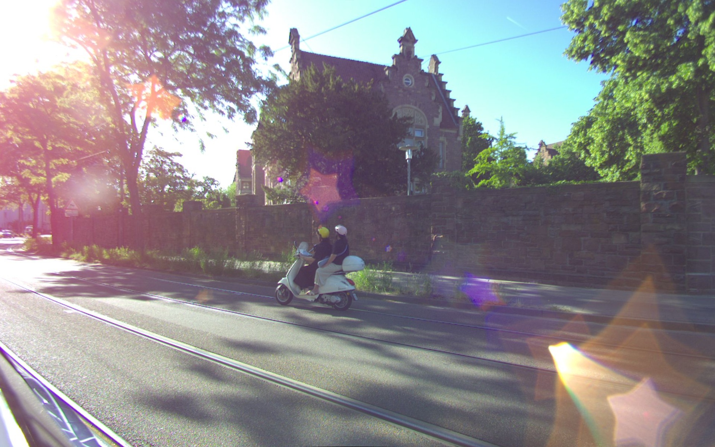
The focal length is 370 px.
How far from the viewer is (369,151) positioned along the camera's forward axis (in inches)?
673

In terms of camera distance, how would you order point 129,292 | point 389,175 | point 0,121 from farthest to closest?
point 0,121 > point 389,175 > point 129,292

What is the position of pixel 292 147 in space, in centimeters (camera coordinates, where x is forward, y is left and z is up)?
(2079, 331, 405)

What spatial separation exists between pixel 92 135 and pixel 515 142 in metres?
45.8

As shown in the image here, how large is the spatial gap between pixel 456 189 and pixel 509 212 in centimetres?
153

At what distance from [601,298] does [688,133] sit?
45.9 feet

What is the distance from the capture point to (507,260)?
9.46m

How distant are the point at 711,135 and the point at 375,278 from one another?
50.8 ft

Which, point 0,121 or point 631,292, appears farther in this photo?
point 0,121

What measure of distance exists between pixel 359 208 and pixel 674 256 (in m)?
8.03

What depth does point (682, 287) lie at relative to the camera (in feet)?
23.9

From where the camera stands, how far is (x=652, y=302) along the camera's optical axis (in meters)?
6.65

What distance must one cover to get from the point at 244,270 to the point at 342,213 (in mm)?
3743

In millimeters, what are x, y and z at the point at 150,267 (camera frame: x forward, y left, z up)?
(14377, 7807, -1691)

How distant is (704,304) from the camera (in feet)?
21.0

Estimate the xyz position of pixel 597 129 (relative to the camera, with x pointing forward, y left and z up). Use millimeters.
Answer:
(14730, -9750, 3572)

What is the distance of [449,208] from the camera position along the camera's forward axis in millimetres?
10346

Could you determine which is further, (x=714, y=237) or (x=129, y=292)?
(x=129, y=292)

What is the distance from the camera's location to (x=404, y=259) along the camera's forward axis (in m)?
11.3

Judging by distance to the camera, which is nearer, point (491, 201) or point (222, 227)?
point (491, 201)

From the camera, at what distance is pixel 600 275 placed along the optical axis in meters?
8.12

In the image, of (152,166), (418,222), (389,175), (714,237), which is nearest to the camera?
(714,237)

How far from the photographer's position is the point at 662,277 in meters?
7.46
